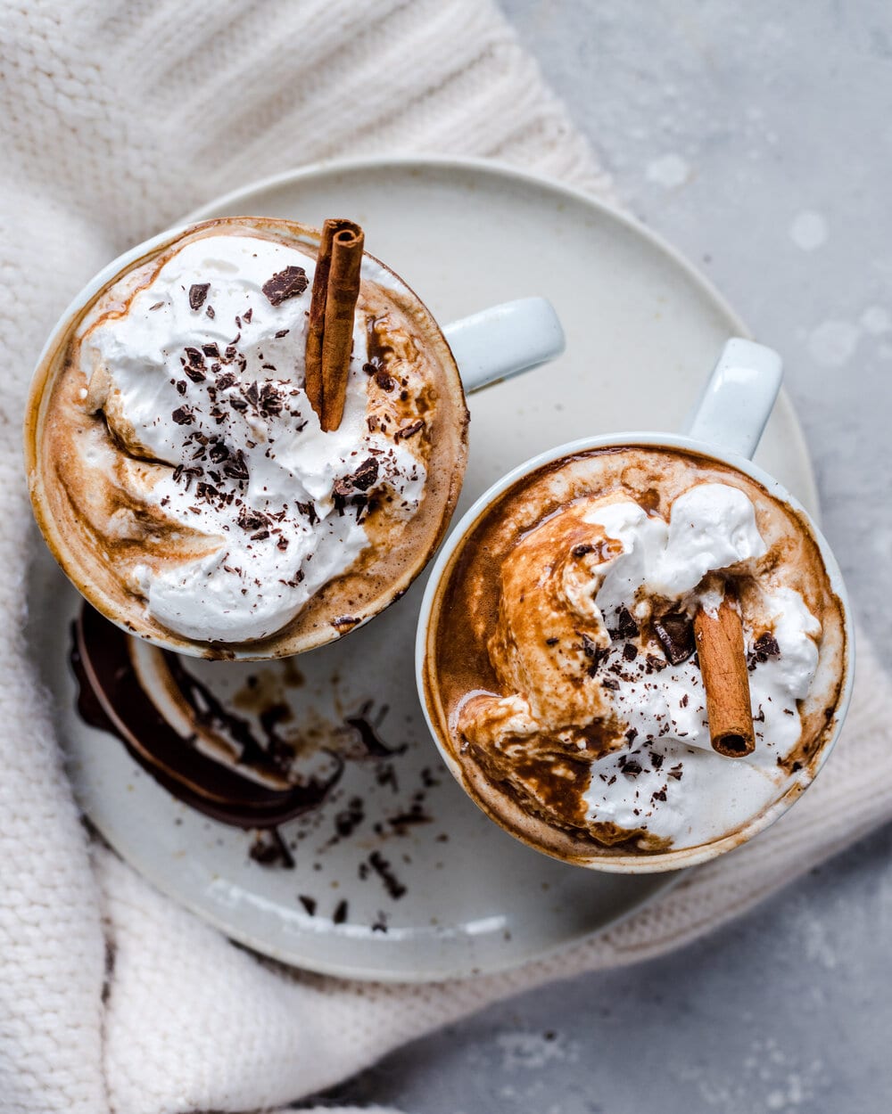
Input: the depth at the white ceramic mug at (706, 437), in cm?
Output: Roughly 35.0cm.
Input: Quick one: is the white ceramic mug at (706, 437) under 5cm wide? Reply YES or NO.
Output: NO
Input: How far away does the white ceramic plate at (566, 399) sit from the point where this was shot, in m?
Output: Somewhere near 0.410m.
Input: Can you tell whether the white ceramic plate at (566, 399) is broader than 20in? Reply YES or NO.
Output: NO
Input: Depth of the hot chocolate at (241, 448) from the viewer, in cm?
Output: It's 33.2cm away.
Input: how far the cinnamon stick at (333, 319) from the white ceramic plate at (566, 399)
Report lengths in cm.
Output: approx 10.6cm
